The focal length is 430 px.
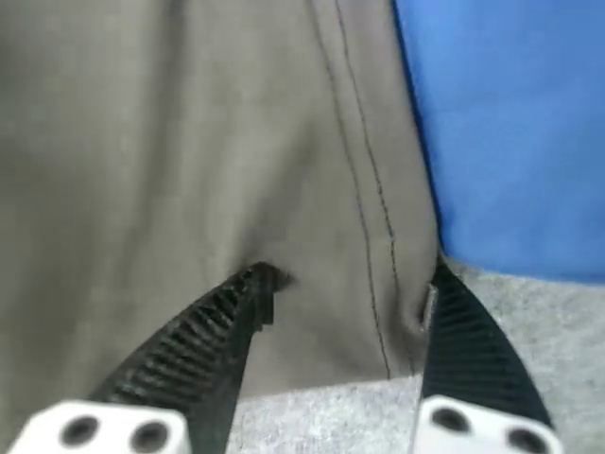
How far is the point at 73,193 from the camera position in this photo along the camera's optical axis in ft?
0.458

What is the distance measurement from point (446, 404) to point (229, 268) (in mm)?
82

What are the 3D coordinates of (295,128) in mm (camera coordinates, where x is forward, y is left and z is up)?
(122, 1, 26)

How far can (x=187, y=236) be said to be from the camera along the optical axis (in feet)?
0.465

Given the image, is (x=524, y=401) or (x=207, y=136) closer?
(x=524, y=401)

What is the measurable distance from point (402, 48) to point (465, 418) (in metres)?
0.088

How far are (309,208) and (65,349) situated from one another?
10.5cm

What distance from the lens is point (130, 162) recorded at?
13.5cm

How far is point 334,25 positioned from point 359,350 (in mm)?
97

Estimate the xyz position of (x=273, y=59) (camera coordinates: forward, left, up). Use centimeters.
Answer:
(11.9, 0.7, 4.5)

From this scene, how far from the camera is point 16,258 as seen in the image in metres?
0.144

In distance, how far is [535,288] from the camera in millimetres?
132

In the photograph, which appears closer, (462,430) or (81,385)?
(462,430)

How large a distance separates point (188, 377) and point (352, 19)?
0.310ft

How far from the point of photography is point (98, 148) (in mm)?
135

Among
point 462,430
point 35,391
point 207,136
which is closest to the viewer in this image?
point 462,430

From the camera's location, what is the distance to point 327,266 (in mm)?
133

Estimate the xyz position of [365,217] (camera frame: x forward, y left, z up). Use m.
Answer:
(0.126, -0.020, 0.001)

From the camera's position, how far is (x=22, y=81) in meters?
0.131

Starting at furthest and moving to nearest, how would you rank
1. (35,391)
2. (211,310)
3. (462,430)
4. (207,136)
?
(35,391) → (207,136) → (211,310) → (462,430)

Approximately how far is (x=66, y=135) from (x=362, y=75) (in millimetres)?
92

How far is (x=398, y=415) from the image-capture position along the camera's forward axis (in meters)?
0.155
